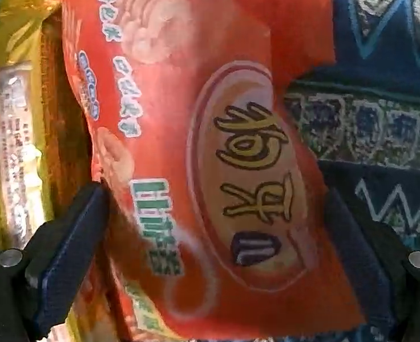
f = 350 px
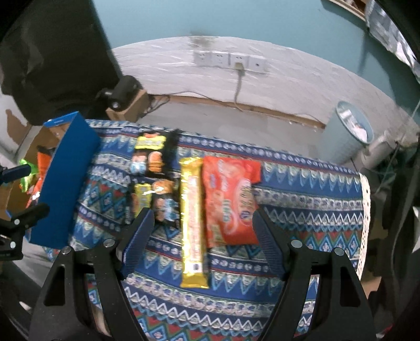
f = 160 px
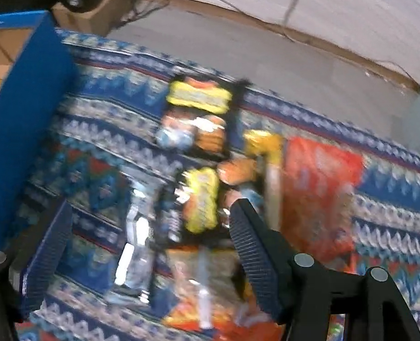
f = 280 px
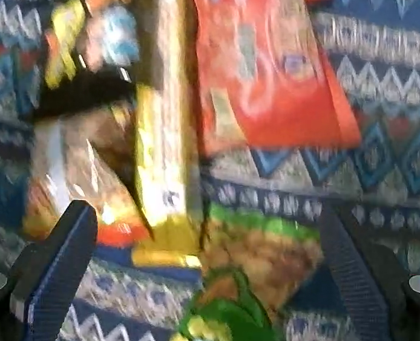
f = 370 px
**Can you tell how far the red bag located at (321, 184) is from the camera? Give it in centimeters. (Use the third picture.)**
around 27.4 centimetres

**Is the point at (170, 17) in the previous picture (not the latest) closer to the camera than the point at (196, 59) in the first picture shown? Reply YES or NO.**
NO

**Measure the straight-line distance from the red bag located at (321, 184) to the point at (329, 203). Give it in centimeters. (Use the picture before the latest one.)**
around 2.1 centimetres

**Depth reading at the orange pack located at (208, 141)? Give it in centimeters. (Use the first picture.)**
around 9.2 centimetres

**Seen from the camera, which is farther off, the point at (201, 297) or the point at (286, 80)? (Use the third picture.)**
the point at (286, 80)

